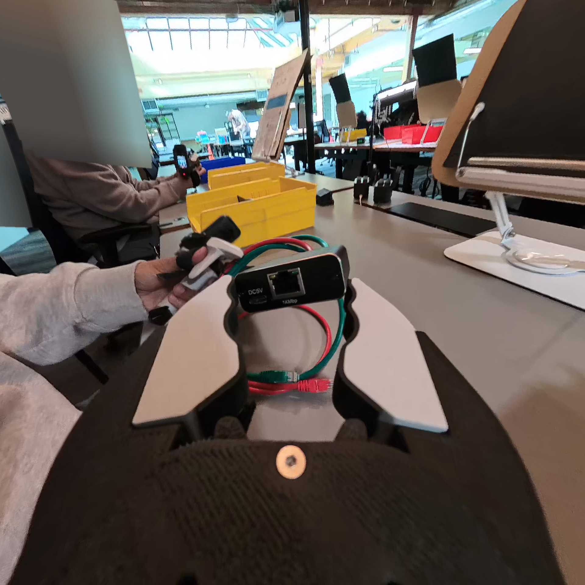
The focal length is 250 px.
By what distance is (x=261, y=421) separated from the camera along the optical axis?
22.8 centimetres

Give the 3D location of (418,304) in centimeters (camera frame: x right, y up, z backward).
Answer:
(17.5, -1.7, -34.0)

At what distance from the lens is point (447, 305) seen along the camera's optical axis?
0.332 m

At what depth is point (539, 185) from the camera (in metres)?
0.278

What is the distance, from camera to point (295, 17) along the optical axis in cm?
472.0

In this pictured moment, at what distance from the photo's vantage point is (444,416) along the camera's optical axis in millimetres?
64

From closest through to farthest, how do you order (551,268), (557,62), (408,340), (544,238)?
(408,340) → (557,62) → (551,268) → (544,238)

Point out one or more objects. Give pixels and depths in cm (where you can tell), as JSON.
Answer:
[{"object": "black switch", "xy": [289, 281], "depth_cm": 11.4}, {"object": "green cord", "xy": [340, 332]}, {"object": "grey table", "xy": [474, 348], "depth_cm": 26.9}, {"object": "white stand", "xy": [506, 259], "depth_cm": 40.1}]

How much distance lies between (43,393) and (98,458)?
12.60 inches

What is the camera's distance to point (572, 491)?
0.539 ft

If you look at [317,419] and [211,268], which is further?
[211,268]

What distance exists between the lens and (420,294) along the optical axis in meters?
0.359

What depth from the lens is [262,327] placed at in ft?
1.107

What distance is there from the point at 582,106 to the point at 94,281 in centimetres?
62.3

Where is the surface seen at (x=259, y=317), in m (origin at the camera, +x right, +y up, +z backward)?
(-0.048, -0.036, -0.357)

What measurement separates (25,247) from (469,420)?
4.900 m

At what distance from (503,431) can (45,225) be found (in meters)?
1.292

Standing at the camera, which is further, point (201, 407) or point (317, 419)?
point (317, 419)
